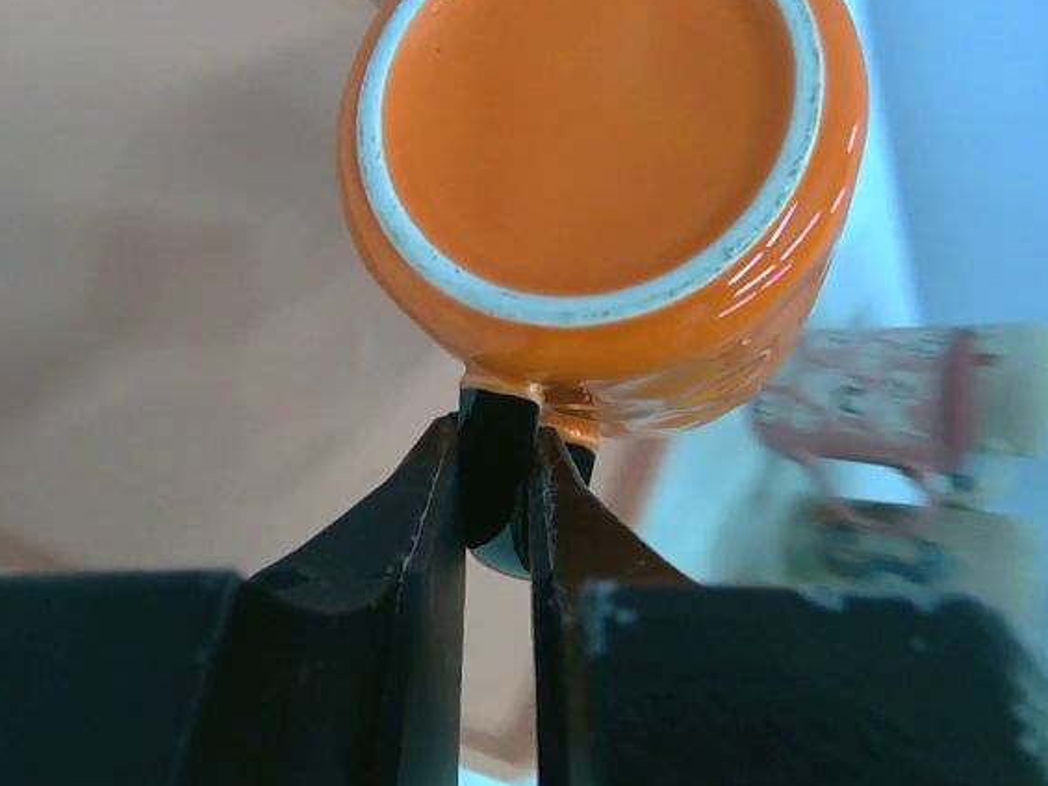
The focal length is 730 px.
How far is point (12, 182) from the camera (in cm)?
18.9
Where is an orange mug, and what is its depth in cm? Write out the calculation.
Location: (605, 114)
Endpoints: (340, 174), (856, 174)
Size in the image = 856 − 340 = 516 px
Actual size ≈ 7.7 cm
Distance = focal length × actual size ÷ size in the image = 730 × 7.7 ÷ 516 = 10.9 cm
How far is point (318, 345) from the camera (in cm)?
25.3
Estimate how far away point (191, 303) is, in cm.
22.3
